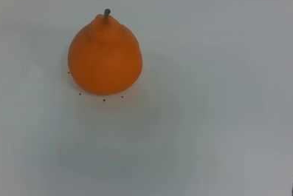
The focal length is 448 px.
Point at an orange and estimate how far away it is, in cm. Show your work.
Position in the image: (105, 59)
Opposite edges: (75, 84), (133, 34)
Size in pixels = √((133 - 75)² + (84 - 34)²) = 77 px
True size ≈ 7.9 cm
Distance = focal length · true size / size in pixels = 448 · 7.9 / 77 = 46.0 cm
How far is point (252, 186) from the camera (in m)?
0.407
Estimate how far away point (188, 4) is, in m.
0.594
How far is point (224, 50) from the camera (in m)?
0.532
